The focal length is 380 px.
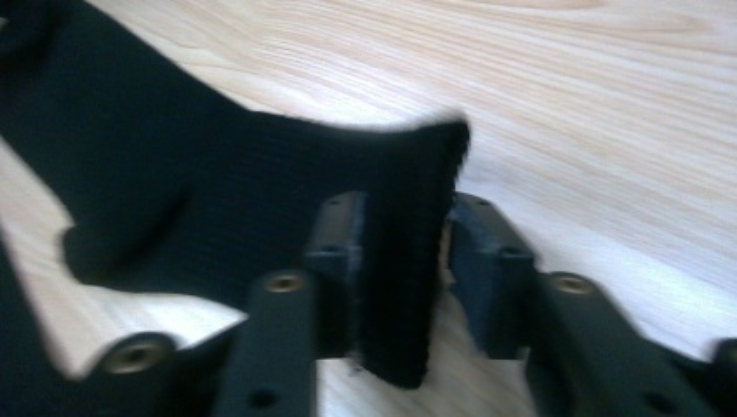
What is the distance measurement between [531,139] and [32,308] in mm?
197

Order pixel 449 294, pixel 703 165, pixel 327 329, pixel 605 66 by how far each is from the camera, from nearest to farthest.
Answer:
1. pixel 327 329
2. pixel 449 294
3. pixel 703 165
4. pixel 605 66

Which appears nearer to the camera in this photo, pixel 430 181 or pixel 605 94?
pixel 430 181

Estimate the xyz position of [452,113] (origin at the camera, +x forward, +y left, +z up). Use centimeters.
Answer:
(14.4, -3.2, 3.6)

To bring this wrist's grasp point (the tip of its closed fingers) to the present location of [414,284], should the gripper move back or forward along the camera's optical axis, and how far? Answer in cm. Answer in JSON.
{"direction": "back", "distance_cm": 2.0}

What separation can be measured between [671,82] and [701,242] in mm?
60

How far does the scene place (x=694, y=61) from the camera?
0.439 ft

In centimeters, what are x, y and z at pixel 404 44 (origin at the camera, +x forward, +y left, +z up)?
(16.4, -1.6, 7.1)

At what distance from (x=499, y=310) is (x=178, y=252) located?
0.107m

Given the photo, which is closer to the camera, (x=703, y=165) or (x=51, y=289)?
(x=703, y=165)

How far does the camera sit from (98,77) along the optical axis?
0.627 feet

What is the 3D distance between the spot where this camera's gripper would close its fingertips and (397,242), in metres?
0.014

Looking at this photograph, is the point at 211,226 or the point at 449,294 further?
the point at 211,226

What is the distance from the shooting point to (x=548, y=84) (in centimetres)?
14.2

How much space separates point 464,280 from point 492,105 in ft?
0.272

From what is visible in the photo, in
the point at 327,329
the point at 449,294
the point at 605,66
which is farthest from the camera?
the point at 605,66

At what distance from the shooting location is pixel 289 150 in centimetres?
14.3

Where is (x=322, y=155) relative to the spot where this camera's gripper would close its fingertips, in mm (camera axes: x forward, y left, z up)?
(23, 25, 25)

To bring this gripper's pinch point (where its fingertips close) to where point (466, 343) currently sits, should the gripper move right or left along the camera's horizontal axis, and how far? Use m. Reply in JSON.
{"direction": "right", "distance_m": 0.020}

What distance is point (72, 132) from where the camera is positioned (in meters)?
0.180

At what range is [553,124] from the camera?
13.4 centimetres

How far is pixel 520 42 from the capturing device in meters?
0.152

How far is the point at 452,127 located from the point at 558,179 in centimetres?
4.1

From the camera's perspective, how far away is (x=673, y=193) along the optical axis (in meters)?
0.117

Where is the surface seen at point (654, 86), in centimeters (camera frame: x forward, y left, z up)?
(13.3, -10.2, 4.3)

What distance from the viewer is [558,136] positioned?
0.132m

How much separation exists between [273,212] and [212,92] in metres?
0.080
